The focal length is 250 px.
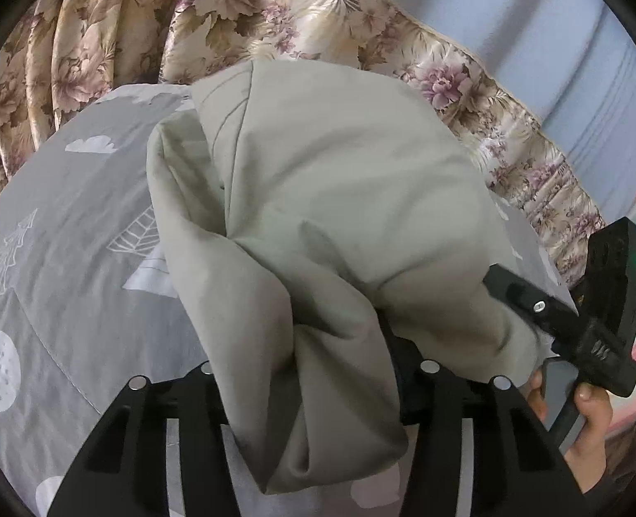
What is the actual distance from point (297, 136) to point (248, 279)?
72 mm

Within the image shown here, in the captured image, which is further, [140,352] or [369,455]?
[140,352]

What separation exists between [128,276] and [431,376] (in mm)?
154

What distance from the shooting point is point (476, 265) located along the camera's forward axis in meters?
0.110

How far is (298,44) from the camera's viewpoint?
0.288 meters

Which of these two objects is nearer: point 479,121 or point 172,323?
point 172,323

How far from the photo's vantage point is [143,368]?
0.093 meters

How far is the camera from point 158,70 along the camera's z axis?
0.967ft

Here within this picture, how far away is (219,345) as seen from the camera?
74mm

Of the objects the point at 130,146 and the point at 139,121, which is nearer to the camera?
the point at 130,146

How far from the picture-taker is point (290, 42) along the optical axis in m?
0.290

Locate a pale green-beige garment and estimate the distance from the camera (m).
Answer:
[326, 224], 0.115 m

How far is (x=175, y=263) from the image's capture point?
0.095m

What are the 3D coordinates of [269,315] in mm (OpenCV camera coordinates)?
(-16, 19, 82)

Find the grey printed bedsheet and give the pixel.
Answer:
(70, 224)

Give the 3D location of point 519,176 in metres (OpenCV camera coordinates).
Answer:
(0.605, -0.246, 0.557)

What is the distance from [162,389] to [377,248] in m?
0.104

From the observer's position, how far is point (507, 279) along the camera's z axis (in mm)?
110

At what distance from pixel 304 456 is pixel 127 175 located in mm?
218
